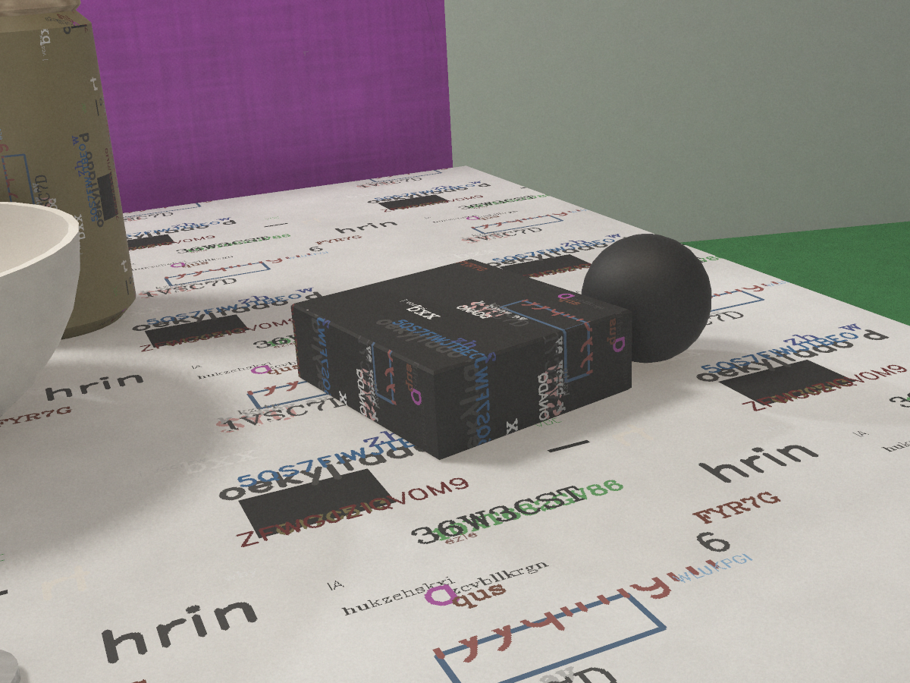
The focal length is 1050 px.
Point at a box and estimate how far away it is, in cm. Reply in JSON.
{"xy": [462, 353], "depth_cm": 29.5}
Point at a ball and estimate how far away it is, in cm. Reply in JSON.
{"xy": [654, 293], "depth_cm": 32.7}
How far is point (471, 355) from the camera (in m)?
0.293
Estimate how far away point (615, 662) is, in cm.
20.7
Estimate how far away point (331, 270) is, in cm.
47.7
